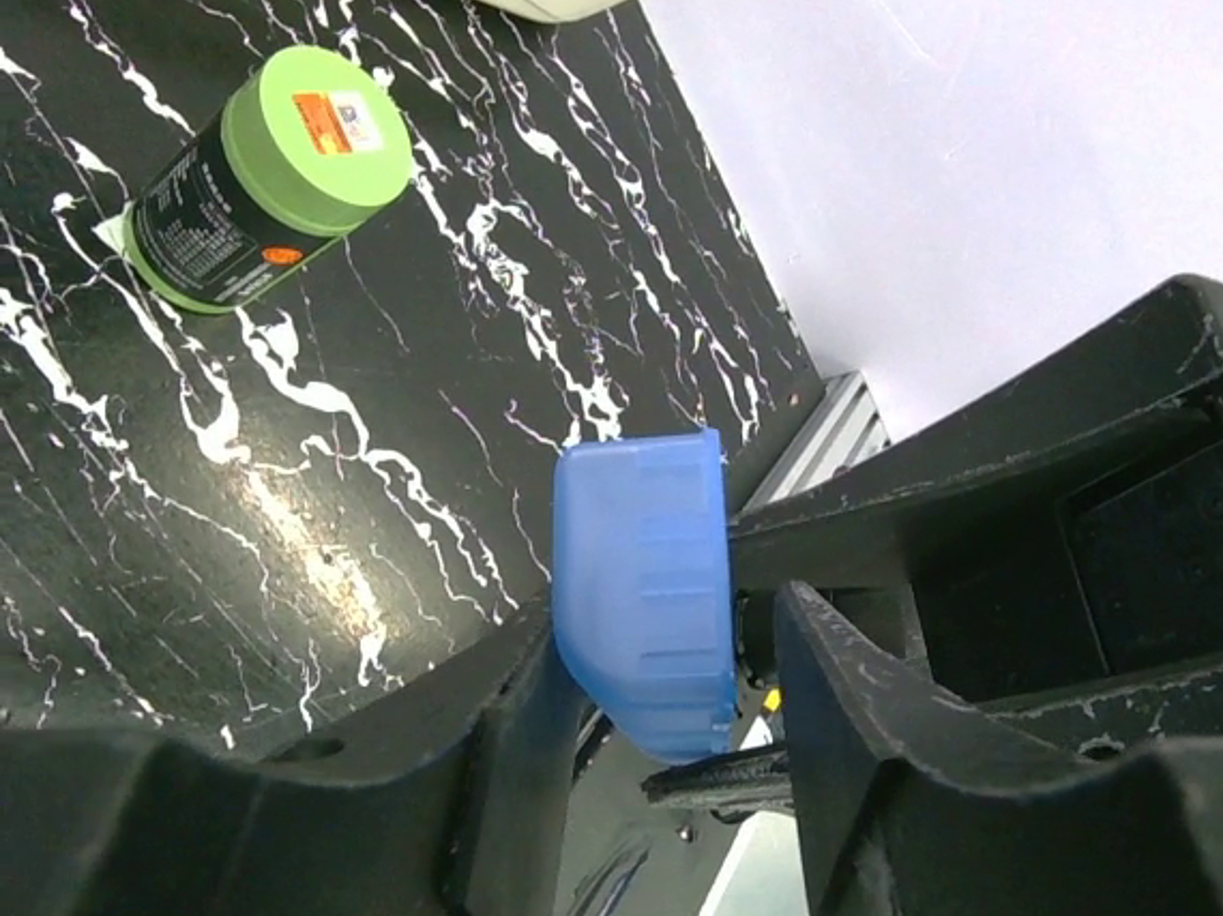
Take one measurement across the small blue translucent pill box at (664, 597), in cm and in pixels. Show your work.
Physical size ≈ 2.3 cm
Opposite edges: (551, 605), (729, 594)
Apparent size = sqrt((729 - 551)^2 + (605 - 594)^2) = 178 px
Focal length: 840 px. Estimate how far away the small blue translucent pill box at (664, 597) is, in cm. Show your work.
Distance = focal length * physical size / apparent size = 840 * 2.3 / 178 = 10.9 cm
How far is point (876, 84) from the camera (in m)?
0.621
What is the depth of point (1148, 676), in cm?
13.5
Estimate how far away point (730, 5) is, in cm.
63.0
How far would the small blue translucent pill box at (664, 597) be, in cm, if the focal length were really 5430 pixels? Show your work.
Distance = focal length * physical size / apparent size = 5430 * 2.3 / 178 = 70.2 cm
